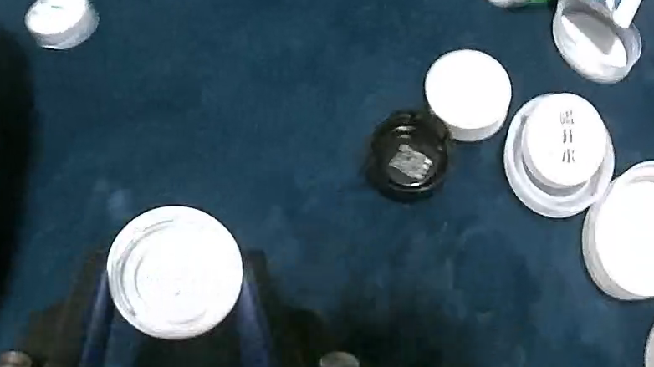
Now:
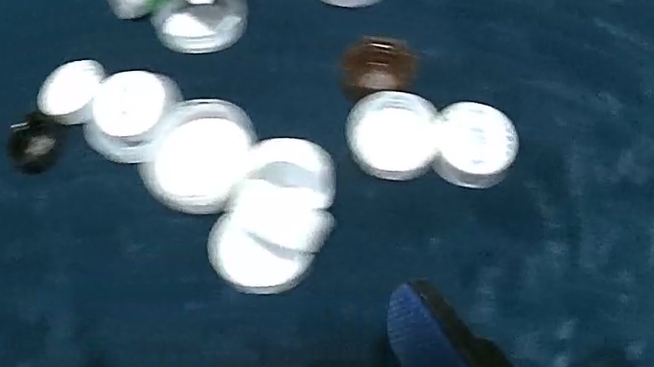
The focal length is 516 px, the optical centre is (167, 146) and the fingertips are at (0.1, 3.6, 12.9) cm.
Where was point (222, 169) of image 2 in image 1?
out of view
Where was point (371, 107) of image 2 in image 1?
out of view
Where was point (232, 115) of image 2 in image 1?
out of view
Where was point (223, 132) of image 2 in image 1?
out of view
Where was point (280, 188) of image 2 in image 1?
out of view
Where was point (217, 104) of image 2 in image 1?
out of view
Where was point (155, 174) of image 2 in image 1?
[594, 242]
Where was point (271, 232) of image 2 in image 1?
out of view
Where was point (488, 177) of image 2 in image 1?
out of view
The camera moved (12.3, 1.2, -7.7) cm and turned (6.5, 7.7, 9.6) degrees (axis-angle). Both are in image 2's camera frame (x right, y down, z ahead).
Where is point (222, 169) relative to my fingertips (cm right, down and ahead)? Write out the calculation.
Match in image 1: out of view, so can't triangulate
Estimated depth ≈ 19.4 cm
Right of the camera = (x - centre x) * depth / focal length = (222 - 167) * 19.4 / 516 = 2.1 cm
Down from the camera = (y - centre y) * depth / focal length = (169 - 146) * 19.4 / 516 = 0.9 cm
Offset = (right, down, depth) - fingertips = (2.1, 0.9, 19.4) - (0.1, 3.6, 12.9) = (2.0, -2.7, 6.5) cm
Is that point where the fingertips would close? no
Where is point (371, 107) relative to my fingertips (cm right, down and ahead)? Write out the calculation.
Match in image 1: out of view, so can't triangulate
Estimated depth ≈ 18.3 cm
Right of the camera ≈ 7.7 cm
Down from the camera ≈ -1.5 cm
Offset = (right, down, depth) - fingertips = (7.7, -1.5, 18.3) - (0.1, 3.6, 12.9) = (7.6, -5.1, 5.4) cm
Is that point where the fingertips would close? no
